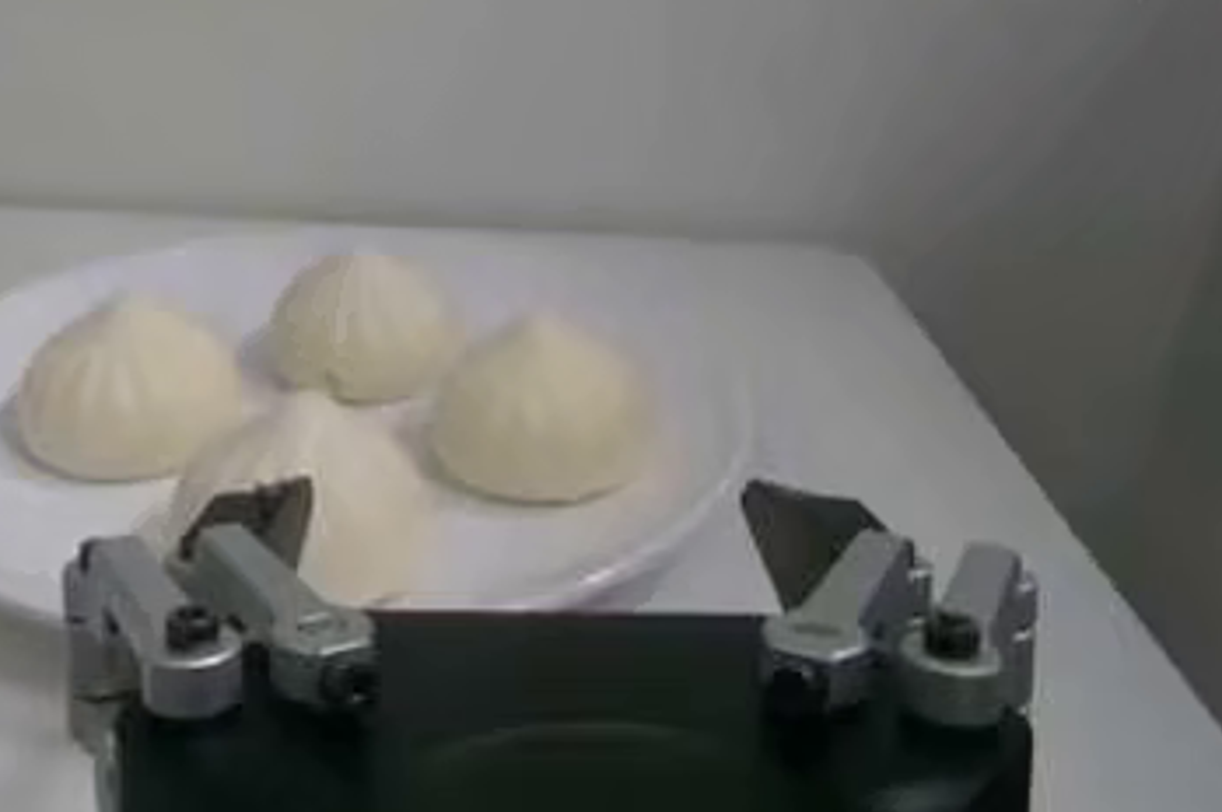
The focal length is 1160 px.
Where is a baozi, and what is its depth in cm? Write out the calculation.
Position in the image: (540, 407)
Opposite edges: (432, 407), (653, 407)
Apparent size = 653 − 432 = 221 px
Actual size ≈ 7.6 cm
Depth = focal length × actual size / apparent size = 1160 × 7.6 / 221 = 39.9 cm
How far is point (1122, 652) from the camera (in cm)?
34.5
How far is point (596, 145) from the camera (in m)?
0.670
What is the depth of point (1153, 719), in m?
0.318
